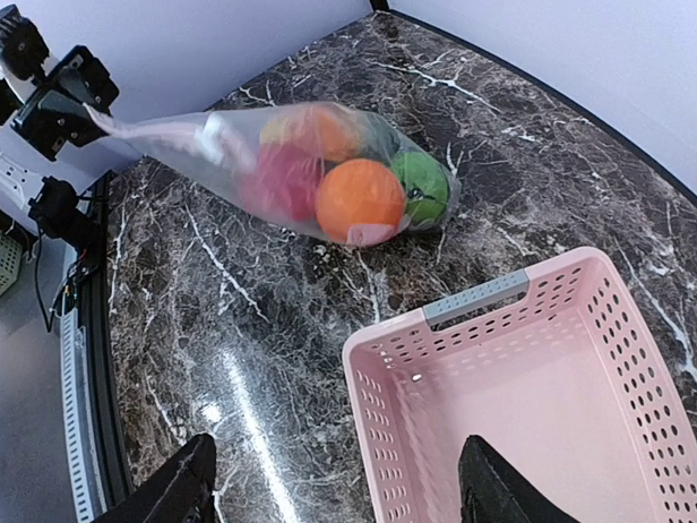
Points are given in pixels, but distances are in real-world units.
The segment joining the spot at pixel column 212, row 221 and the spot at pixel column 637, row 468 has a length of 56.8 cm.
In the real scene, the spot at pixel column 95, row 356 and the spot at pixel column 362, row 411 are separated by 44.0 cm, point to point.
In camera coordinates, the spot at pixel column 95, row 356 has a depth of 47.2 cm.
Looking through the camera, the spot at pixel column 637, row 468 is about 21.8 cm away.
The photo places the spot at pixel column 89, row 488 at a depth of 36.1 cm.
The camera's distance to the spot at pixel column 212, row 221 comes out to 52.5 cm.
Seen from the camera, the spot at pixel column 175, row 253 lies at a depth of 51.9 cm.
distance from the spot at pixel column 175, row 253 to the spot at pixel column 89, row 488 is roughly 35.3 cm
